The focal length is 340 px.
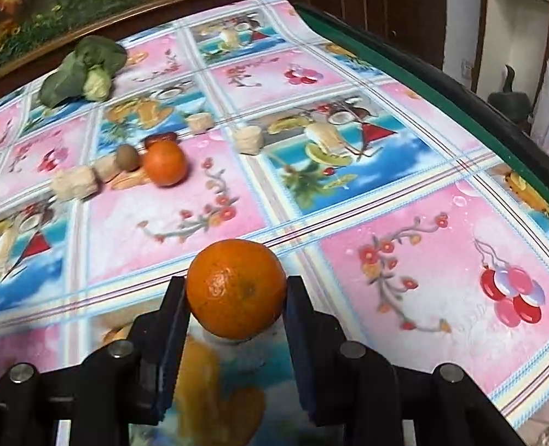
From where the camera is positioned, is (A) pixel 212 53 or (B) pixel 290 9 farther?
(B) pixel 290 9

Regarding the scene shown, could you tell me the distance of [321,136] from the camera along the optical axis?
0.253 m

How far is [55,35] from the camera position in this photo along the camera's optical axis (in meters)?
0.888

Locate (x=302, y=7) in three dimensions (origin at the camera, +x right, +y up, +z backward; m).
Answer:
(0.060, 0.378, -0.509)

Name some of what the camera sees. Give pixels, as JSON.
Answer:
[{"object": "white wall", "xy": [512, 22]}]

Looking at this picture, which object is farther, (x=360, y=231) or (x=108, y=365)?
(x=360, y=231)

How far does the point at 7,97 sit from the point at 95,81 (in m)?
0.253

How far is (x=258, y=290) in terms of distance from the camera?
103mm

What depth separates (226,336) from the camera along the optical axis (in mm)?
106

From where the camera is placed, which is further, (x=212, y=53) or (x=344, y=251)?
(x=212, y=53)

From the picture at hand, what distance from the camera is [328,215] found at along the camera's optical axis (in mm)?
200

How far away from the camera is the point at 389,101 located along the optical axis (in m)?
0.279

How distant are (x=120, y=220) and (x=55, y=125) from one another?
0.782 ft

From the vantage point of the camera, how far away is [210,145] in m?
0.262

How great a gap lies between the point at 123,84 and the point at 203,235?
30.9cm

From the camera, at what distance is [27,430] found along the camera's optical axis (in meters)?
0.043

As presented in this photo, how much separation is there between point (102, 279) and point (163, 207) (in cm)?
6.5

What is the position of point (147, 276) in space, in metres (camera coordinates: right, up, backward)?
(-0.072, -0.031, -0.183)
